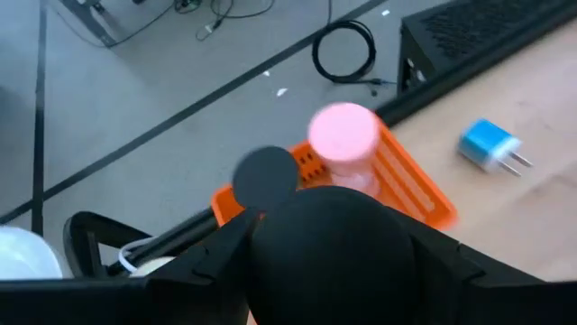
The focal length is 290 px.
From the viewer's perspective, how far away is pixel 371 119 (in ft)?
0.616

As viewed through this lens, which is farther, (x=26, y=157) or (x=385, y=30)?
(x=26, y=157)

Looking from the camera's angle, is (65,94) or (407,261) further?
(65,94)

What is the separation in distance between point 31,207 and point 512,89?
214.7 centimetres

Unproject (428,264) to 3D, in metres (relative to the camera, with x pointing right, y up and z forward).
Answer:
(0.035, -0.025, 0.073)

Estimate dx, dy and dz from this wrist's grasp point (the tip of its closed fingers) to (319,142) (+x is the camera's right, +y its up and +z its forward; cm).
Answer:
(0.8, 3.4, 7.8)

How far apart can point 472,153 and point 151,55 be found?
2.170m

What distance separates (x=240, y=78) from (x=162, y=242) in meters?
1.475

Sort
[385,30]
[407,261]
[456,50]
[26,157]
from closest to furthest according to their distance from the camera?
1. [407,261]
2. [456,50]
3. [385,30]
4. [26,157]

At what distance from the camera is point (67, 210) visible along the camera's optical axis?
59.86 inches

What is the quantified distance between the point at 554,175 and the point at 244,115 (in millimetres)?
1367

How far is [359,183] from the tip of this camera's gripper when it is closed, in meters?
0.128

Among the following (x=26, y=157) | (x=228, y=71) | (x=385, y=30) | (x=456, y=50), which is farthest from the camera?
(x=26, y=157)

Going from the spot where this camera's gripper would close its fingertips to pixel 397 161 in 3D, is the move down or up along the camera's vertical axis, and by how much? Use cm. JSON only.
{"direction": "up", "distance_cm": 2.3}

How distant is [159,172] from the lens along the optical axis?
4.842 ft

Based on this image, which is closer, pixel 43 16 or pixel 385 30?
pixel 385 30

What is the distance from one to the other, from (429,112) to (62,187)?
6.359 feet

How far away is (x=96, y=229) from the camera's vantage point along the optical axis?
30.3 cm

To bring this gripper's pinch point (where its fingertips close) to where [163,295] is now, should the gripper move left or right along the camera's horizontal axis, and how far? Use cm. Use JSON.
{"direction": "left", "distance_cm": 2.9}

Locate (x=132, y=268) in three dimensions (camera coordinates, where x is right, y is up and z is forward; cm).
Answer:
(-14.7, -9.5, 26.9)

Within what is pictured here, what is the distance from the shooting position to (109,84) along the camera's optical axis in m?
1.937

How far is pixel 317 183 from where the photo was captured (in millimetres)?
282

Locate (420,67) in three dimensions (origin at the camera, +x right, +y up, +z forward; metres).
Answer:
(0.322, 0.245, 0.722)

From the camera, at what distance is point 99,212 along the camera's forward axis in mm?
1461

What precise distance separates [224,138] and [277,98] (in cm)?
33.5

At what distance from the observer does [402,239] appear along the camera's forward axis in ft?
0.244

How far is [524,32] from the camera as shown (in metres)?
0.286
